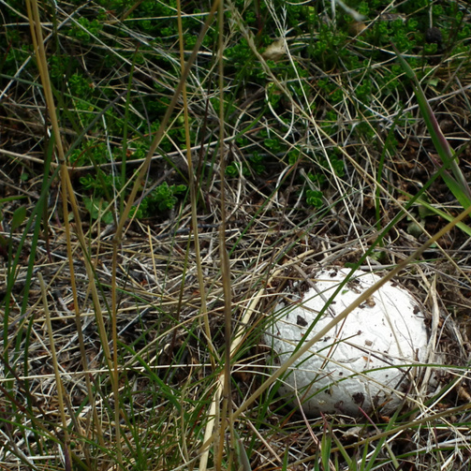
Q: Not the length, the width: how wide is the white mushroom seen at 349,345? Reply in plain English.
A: The width of the white mushroom seen at 349,345 is 7.8 centimeters.
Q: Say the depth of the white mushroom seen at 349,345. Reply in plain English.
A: The depth at the white mushroom seen at 349,345 is 38.2 centimeters.
